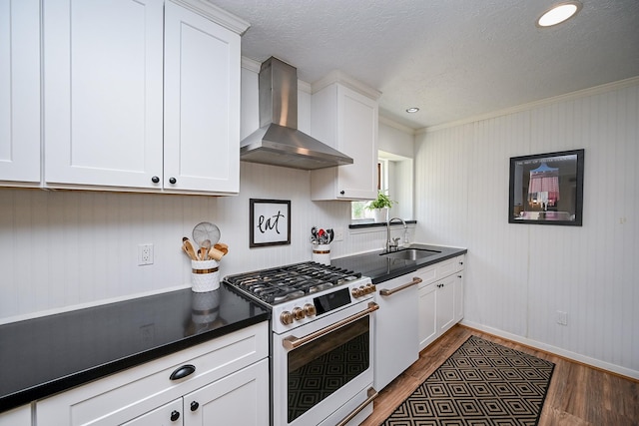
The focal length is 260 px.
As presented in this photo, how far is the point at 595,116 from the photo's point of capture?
2.22m

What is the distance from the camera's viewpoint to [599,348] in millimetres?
2215

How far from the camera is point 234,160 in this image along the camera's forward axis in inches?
56.9

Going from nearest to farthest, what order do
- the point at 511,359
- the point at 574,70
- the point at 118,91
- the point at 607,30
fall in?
1. the point at 118,91
2. the point at 607,30
3. the point at 574,70
4. the point at 511,359

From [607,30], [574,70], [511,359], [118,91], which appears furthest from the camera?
[511,359]

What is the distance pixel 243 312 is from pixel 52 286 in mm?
863

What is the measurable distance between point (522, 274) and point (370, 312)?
1.93m

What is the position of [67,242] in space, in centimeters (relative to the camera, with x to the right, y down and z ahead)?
(-117, 14, 123)

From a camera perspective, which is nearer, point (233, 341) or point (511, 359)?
point (233, 341)

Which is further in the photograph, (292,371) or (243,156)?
(243,156)

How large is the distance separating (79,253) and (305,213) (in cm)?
141

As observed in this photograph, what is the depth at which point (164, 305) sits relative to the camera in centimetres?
131

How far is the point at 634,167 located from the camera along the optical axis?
2061mm

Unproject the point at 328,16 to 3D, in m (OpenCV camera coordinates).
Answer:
(0.05, -1.03, 1.39)

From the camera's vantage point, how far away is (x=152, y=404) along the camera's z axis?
926mm

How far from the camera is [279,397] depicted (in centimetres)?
124

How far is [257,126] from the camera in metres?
1.86

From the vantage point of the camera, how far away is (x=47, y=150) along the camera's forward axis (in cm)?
96

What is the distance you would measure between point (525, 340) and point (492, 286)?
1.81 feet

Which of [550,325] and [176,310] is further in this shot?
[550,325]

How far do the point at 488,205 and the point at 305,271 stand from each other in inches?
86.6

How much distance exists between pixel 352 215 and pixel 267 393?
191 cm

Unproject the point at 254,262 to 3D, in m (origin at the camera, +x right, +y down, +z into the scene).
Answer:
(-0.47, 0.36, 1.89)
